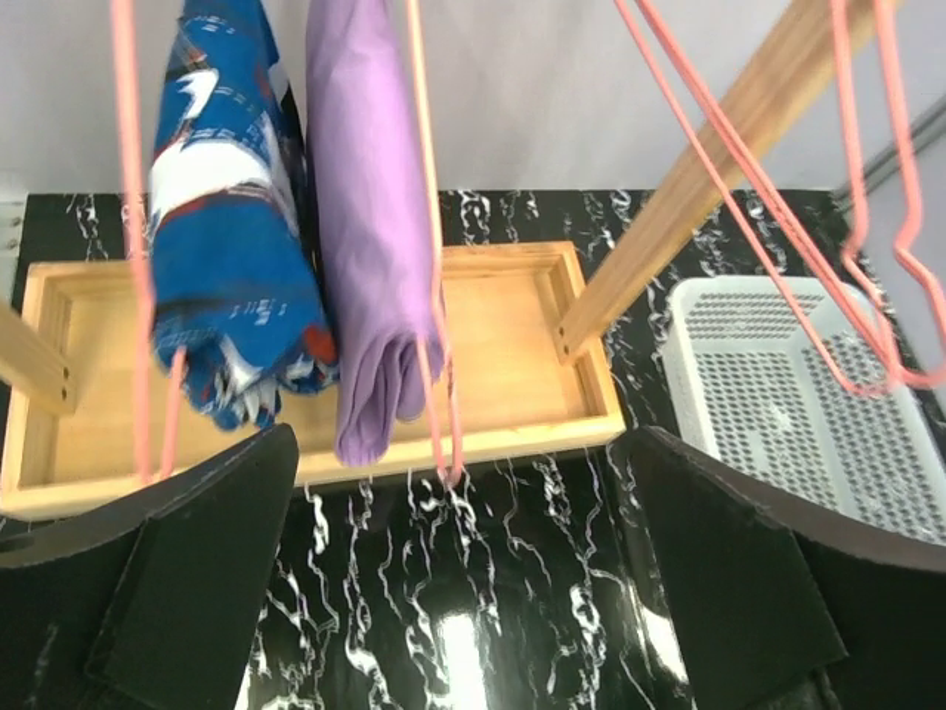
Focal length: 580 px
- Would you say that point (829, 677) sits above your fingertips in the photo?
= no
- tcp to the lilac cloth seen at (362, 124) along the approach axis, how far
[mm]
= 215
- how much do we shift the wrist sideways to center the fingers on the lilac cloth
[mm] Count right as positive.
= -60
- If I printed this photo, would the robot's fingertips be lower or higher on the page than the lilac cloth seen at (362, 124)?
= lower
